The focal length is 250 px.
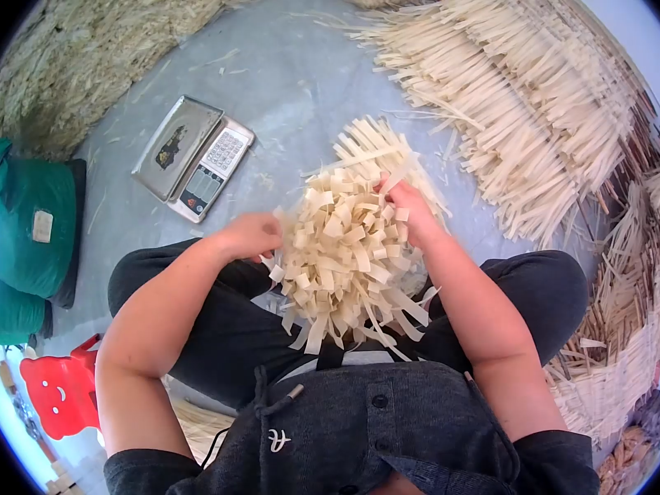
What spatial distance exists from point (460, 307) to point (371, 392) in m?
0.173

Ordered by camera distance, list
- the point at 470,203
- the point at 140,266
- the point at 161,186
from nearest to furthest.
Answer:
1. the point at 140,266
2. the point at 161,186
3. the point at 470,203

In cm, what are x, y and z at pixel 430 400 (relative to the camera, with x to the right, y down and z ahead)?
(8.5, 13.2, 17.6)

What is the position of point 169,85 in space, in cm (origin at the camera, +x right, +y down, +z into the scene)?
(-73.2, -71.5, 78.6)

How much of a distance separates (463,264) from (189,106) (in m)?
0.887

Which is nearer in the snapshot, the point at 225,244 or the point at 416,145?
the point at 225,244

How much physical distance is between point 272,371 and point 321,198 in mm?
253

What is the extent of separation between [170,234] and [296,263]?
62.5 cm

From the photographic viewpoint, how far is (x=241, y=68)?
30.51 inches

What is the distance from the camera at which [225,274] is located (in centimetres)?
42.6

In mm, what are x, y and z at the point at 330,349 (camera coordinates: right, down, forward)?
(-1, 145, 343)

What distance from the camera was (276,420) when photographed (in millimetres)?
174

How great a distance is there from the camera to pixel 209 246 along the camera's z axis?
0.276 metres

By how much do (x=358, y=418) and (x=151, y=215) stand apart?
0.930 meters

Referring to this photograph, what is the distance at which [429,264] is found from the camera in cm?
34.0

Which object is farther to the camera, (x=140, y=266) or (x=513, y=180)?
(x=513, y=180)

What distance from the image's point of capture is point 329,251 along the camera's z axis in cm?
40.3

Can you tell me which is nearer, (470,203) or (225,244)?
(225,244)

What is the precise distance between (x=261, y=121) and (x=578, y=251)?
54.41 inches

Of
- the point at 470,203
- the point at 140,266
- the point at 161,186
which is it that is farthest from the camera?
the point at 470,203

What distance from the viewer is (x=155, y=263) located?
0.301 metres

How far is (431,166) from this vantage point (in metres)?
0.736

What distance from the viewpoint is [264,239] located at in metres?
0.349
